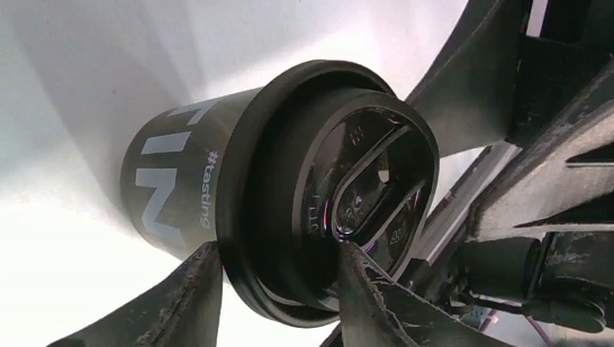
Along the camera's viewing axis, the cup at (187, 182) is 15.7 cm out.
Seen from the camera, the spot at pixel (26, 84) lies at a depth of 17.4 cm.
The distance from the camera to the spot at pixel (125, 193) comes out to 19.9 cm.
